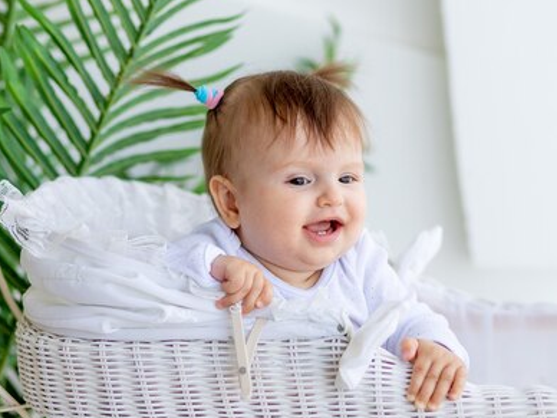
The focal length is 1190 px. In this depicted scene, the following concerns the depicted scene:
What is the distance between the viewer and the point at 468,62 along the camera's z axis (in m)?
2.08

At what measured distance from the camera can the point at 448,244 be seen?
222 centimetres

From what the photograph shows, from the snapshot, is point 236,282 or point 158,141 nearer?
point 236,282

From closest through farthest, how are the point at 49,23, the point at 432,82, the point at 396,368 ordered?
the point at 396,368 < the point at 49,23 < the point at 432,82

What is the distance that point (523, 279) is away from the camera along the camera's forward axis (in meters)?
2.21

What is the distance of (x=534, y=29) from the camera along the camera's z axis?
2.04 metres

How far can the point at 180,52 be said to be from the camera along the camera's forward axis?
88.6 inches

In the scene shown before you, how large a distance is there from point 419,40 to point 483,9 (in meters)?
0.17

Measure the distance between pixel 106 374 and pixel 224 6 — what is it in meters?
1.06

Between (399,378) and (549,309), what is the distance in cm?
48

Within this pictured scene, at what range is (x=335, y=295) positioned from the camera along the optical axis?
1422mm

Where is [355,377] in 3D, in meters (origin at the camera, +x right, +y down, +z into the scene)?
(0.08, 0.16, 1.17)

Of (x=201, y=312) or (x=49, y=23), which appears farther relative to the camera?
(x=49, y=23)

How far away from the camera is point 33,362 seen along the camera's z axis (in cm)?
132

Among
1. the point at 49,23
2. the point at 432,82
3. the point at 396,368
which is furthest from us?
the point at 432,82

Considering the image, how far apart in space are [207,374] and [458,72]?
40.5 inches

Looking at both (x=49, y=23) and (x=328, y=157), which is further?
(x=49, y=23)

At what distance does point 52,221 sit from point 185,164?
866mm

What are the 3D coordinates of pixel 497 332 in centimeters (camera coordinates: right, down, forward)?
(30, 17, 162)

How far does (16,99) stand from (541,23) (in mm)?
902

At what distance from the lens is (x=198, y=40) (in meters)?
1.82

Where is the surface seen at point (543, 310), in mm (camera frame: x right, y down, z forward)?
(360, 139, 1616)

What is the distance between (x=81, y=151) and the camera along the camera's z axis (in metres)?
1.84
